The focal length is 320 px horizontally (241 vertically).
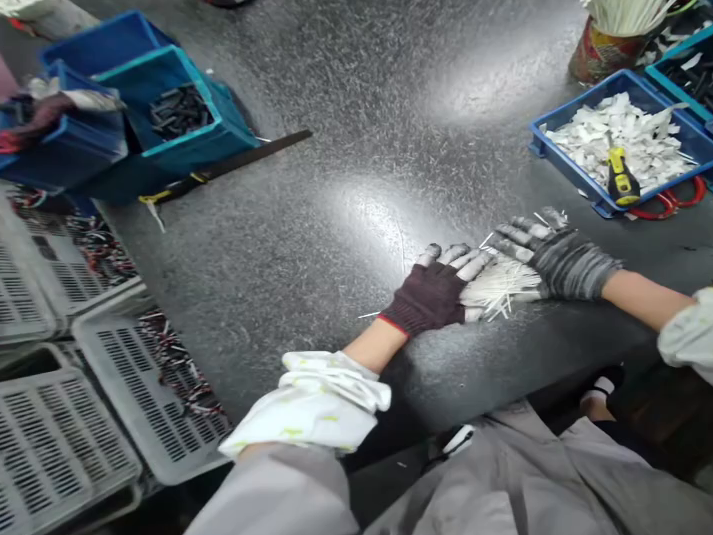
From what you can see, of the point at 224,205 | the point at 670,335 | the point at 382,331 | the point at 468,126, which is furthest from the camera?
the point at 224,205

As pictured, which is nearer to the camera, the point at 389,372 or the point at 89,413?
the point at 389,372

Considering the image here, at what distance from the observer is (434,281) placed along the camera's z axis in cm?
40.2

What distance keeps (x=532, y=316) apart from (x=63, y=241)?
4.584 ft

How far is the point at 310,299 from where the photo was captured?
0.520m

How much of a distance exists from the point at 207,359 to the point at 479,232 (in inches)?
19.41

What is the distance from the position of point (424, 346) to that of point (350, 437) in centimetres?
18.0

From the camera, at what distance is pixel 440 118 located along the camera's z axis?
1.536ft

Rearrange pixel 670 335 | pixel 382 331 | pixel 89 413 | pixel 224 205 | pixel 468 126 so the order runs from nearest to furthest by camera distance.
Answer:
pixel 670 335
pixel 382 331
pixel 468 126
pixel 224 205
pixel 89 413

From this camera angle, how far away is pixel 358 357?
376 mm

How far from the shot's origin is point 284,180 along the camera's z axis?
556 millimetres

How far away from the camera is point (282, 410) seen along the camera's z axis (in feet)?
1.028

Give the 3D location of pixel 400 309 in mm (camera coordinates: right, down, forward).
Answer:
(57, 70, 399)

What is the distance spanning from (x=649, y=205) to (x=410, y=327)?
1.313 feet

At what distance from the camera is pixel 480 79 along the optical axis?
1.487ft

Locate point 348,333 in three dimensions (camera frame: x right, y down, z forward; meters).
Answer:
(-0.007, 0.131, 0.495)

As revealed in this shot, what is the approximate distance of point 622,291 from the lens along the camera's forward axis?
29.0cm

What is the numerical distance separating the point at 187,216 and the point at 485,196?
49.0 cm

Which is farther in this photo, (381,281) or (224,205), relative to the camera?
(224,205)

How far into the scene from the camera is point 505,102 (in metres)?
0.437

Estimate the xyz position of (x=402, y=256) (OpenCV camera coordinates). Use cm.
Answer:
(7.1, -2.2, 47.5)

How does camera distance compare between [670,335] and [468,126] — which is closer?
[670,335]

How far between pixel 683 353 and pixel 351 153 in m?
0.538
